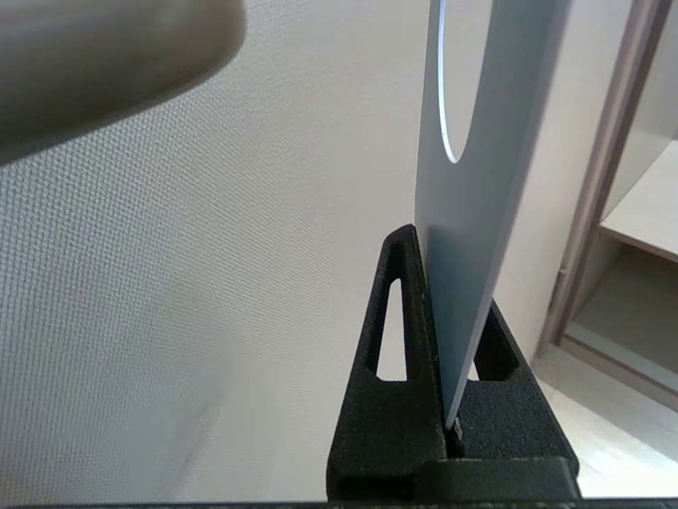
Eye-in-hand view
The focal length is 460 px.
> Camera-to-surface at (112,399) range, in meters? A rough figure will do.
0.19 meters
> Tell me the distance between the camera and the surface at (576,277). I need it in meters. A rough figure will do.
0.97 meters
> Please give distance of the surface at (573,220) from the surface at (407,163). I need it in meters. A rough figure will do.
0.69 meters
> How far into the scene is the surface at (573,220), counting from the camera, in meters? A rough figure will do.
0.84 meters
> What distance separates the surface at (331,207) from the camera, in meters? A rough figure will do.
0.24 meters
